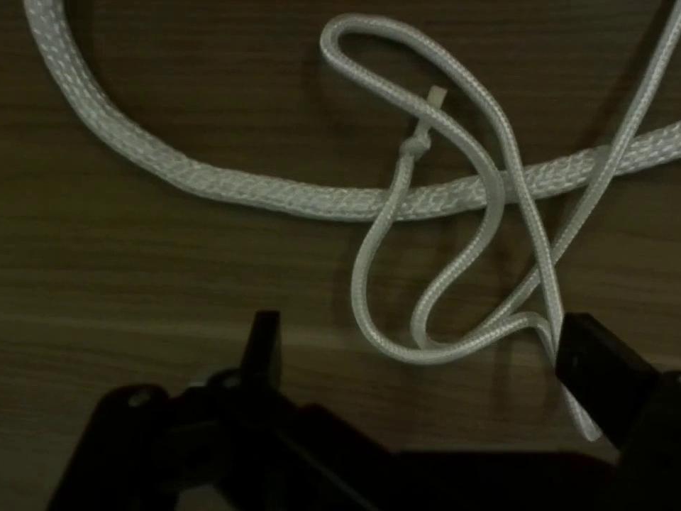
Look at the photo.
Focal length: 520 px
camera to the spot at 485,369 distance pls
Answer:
9.8 in
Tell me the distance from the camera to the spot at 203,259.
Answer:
9.3 in
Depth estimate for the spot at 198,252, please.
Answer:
9.3 in
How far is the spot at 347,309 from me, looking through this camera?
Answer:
9.5 in
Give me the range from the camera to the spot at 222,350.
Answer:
9.9 in
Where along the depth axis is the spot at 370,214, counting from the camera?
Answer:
8.7 in
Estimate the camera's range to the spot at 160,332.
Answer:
9.8 in
